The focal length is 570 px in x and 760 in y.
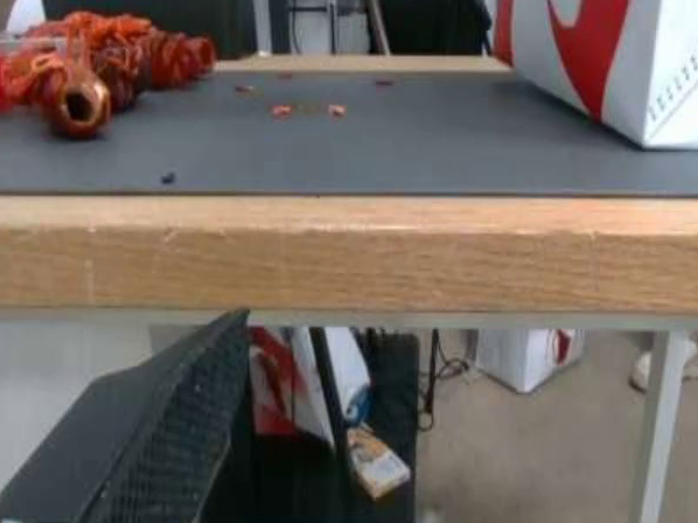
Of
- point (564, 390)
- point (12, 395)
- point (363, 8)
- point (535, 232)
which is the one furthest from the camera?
point (363, 8)

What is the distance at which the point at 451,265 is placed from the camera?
0.176m

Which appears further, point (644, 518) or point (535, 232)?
point (644, 518)

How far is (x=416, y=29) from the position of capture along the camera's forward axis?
2.733 meters

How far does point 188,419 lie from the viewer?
9.6 centimetres

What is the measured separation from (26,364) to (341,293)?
1012mm

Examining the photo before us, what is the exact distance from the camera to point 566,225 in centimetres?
17.1

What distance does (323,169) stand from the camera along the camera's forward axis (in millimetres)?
239

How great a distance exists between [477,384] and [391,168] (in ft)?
4.743

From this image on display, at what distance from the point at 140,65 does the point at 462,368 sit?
140.0 cm

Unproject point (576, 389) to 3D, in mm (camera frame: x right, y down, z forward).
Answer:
(657, 277, 1547)

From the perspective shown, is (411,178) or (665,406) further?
(665,406)

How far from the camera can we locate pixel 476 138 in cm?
27.8

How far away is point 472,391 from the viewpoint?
5.157 feet

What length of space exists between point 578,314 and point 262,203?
4.38 inches

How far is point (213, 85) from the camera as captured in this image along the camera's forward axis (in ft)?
1.609

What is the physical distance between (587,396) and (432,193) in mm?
1502

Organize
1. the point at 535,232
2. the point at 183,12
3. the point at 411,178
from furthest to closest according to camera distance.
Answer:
the point at 183,12 → the point at 411,178 → the point at 535,232

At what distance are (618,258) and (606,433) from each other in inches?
54.67

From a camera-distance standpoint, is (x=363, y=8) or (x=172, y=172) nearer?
(x=172, y=172)

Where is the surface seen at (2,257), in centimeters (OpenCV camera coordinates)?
(-11.0, 0.0, 20.1)

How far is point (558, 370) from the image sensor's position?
5.355 feet

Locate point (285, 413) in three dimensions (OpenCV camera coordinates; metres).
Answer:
(-0.135, 0.253, 1.268)
